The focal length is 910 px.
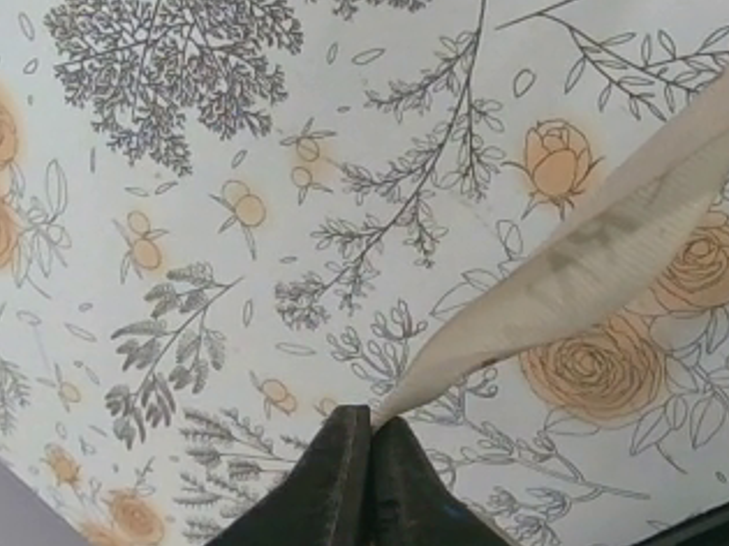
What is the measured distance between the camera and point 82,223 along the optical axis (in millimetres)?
298

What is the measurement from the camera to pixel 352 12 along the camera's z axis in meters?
0.22

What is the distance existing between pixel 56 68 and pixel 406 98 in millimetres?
111

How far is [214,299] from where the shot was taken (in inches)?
11.37

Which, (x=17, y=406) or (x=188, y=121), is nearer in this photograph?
(x=188, y=121)

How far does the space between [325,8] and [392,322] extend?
0.09 metres

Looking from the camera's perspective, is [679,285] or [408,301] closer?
[679,285]

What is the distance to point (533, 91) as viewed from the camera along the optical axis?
20.8 centimetres

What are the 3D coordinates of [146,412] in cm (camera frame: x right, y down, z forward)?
(-8.0, 5.2, 33.4)

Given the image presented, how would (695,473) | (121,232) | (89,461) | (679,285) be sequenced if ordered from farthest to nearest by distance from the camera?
(89,461)
(121,232)
(695,473)
(679,285)

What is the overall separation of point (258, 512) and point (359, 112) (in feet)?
0.49

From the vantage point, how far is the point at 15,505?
420 millimetres

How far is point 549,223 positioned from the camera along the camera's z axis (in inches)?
8.78

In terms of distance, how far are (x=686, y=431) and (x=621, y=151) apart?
0.08m

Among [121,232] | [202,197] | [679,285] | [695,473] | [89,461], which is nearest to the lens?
[679,285]

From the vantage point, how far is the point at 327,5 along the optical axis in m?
0.22

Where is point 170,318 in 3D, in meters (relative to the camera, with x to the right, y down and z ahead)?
(-0.064, 0.015, 0.303)

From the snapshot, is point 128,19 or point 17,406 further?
point 17,406

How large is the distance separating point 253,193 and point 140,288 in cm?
6.6

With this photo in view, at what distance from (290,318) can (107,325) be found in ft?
0.26

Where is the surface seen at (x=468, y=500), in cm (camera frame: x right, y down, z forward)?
(3.3, 7.2, 28.3)

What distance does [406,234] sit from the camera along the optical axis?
0.799 feet

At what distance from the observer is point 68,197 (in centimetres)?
29.5
